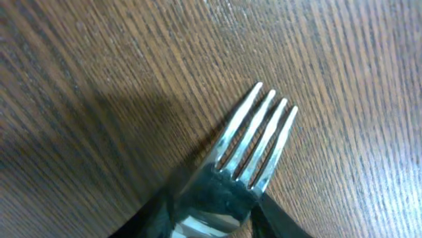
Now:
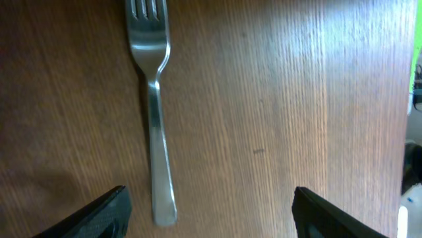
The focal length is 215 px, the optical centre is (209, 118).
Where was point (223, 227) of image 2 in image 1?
out of view
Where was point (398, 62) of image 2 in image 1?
out of view
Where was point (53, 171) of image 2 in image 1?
out of view
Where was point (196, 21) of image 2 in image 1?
out of view
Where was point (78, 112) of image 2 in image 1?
out of view
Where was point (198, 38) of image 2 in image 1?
out of view
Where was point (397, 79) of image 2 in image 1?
out of view
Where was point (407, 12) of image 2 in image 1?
out of view
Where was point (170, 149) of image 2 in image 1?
out of view
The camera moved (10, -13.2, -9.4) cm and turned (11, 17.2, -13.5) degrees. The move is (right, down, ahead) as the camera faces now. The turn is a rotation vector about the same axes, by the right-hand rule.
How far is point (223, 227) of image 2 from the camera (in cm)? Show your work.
Match in image 1: out of view, so can't triangulate
Depth by eye ≈ 19.1 cm
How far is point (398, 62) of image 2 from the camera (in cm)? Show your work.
Match in image 1: out of view, so can't triangulate
Depth by eye ≈ 19.4 cm
